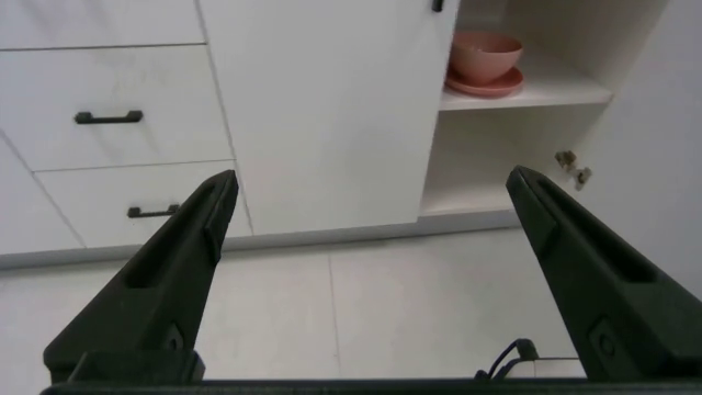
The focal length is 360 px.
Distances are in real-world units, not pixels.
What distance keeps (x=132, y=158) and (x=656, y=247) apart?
988 millimetres

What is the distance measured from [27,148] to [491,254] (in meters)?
0.98

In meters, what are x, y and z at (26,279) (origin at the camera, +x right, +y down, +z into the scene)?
(-0.759, 0.174, 0.835)

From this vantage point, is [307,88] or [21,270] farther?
[21,270]

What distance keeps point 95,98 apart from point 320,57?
36.7 cm

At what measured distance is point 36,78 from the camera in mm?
547

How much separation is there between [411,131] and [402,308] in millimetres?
389

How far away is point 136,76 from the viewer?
1.827 ft

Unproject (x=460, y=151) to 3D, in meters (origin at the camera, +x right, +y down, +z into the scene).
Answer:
(0.301, -0.146, 1.001)

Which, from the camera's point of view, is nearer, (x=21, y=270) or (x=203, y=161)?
(x=203, y=161)

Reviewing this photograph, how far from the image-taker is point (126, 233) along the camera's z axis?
2.497ft

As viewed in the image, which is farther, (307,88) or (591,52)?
(591,52)

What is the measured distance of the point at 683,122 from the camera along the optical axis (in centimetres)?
60.3

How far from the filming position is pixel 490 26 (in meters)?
1.04

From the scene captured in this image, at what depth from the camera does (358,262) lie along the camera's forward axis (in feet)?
2.89

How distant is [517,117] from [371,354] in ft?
2.45

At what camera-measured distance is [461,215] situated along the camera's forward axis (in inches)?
36.48

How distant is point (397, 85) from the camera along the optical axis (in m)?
0.61

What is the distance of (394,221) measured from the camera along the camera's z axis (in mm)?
828

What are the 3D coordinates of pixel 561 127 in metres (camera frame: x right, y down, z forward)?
(0.497, -0.182, 0.852)

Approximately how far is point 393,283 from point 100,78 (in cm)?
68.3
